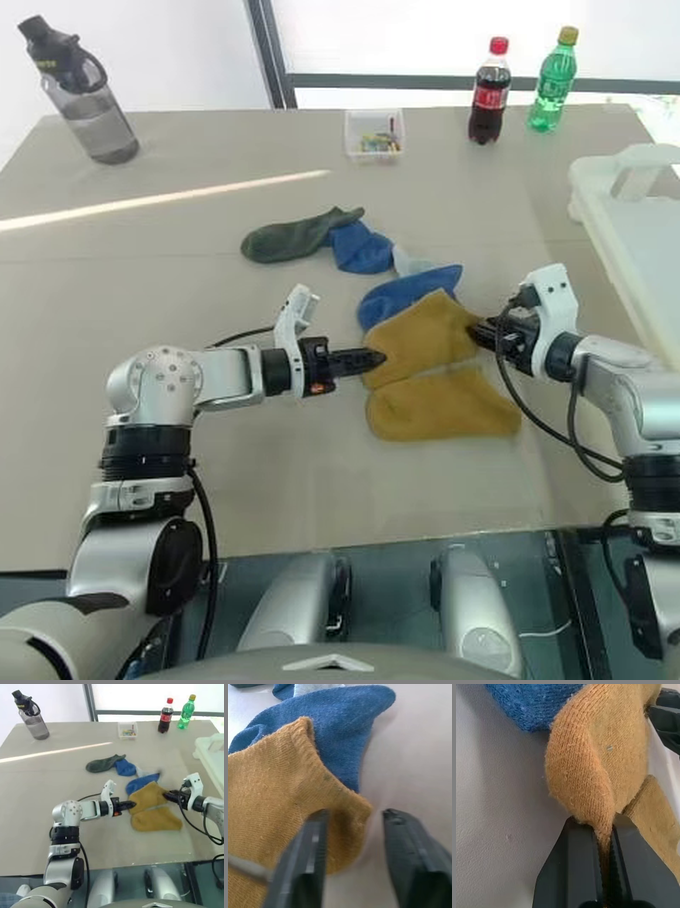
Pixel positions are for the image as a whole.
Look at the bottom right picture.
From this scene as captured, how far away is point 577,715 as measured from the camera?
3.13 inches

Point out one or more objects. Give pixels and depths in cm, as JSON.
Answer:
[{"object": "knit", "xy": [603, 742], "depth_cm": 10.1}]

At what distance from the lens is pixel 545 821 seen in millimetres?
109

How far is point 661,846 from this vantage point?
216mm

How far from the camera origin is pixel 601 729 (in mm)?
96

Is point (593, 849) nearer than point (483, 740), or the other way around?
point (593, 849)

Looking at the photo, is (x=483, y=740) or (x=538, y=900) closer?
(x=538, y=900)

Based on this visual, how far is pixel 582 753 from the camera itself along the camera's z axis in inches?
2.98

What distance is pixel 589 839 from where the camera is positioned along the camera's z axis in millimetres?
72

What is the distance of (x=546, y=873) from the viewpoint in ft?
0.225

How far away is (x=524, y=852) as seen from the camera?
0.098m

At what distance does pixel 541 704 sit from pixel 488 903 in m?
0.071

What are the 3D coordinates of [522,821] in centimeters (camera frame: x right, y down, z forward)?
(-1.7, 0.9, 9.9)

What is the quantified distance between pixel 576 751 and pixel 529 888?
5.4cm

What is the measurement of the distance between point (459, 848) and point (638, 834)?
0.052m

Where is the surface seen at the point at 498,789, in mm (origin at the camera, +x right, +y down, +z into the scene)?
(-24, -2, 93)

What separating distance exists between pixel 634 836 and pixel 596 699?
4.5 cm
